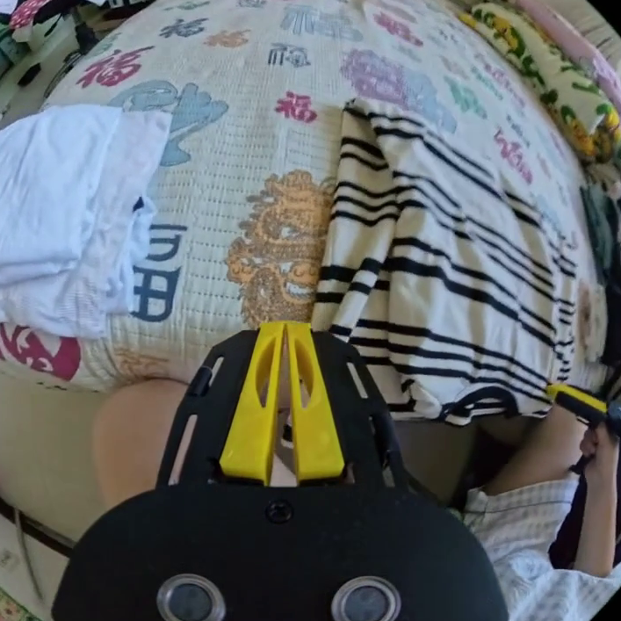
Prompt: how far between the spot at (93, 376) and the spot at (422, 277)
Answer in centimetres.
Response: Just about 31.4 centimetres.

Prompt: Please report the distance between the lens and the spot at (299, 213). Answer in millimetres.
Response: Maybe 205 millimetres.

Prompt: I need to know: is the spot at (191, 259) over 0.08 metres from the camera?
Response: Yes

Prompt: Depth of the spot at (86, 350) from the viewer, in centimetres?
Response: The depth is 15.4 centimetres.

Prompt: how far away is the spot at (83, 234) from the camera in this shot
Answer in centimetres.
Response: The camera is 11.8 centimetres from the spot at (83, 234).

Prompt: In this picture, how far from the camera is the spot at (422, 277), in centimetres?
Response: Roughly 19.6 centimetres.

